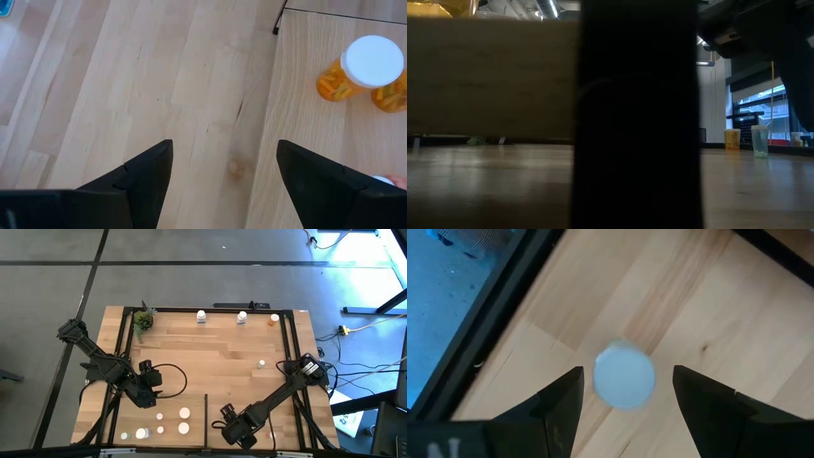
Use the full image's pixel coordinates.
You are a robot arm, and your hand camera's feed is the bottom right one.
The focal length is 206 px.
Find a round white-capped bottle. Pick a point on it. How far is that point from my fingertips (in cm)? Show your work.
Where the fingertips would meet: pixel (630, 375), depth ≈ 10.9 cm
Round white-capped bottle: pixel (624, 374), depth ≈ 8.5 cm
Ahead = object depth − fingertip depth = 8.5 − 10.9 = -2.4 cm
Right of the fingertips ≈ -0.5 cm
Down from the fingertips ≈ -0.4 cm
Distance = √(ahead² + right² + down²) = √((-2.4)² + (-0.5)² + (-0.4)²) = 2.5 cm
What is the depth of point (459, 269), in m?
0.72
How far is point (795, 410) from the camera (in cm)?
15.2
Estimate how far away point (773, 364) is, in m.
0.15
